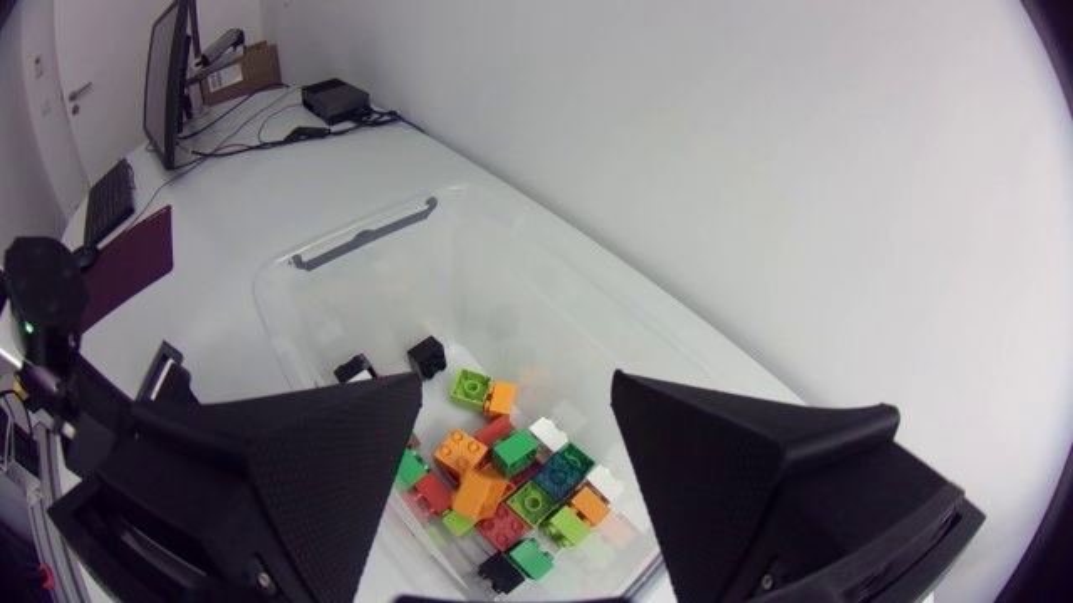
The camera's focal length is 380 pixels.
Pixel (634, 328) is 0.17 meters above the table.
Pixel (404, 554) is 0.18 meters above the table.
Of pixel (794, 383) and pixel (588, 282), pixel (794, 383) is lower.
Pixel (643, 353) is 0.16 meters above the table.
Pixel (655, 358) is 0.16 meters above the table.
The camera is 0.34 meters above the table.
